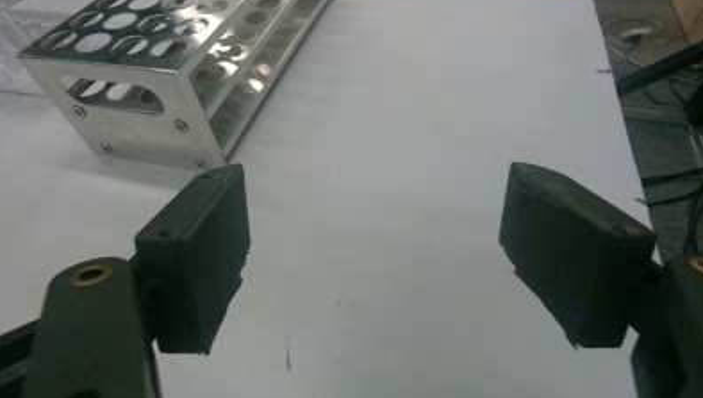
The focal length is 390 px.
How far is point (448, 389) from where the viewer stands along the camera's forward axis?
15.5cm

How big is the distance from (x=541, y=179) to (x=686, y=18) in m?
2.005

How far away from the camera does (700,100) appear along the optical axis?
1126mm

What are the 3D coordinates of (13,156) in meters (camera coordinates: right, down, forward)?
(-0.236, -0.030, 0.265)

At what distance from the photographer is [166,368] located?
16.7cm

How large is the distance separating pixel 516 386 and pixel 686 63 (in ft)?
4.238

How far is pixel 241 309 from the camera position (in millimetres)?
182

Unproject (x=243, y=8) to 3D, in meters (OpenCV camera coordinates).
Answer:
(-0.064, -0.114, 0.228)

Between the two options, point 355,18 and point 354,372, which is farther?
point 355,18

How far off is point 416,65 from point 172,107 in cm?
18.3

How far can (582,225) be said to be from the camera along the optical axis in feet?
0.241

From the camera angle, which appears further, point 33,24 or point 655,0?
point 655,0

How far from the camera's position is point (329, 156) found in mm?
242

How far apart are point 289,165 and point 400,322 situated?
0.386 feet

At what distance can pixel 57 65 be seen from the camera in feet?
0.661

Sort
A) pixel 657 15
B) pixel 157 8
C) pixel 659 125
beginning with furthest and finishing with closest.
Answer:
pixel 657 15, pixel 659 125, pixel 157 8

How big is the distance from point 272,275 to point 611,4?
2083mm

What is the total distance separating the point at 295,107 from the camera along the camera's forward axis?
27.6 cm

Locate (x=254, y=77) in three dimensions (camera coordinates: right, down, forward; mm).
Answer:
(-70, -88, 277)

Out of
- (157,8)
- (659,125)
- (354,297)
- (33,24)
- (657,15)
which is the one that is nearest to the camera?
(354,297)

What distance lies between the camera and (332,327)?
0.174 meters

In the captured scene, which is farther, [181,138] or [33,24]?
[33,24]

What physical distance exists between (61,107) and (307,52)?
17.9 centimetres
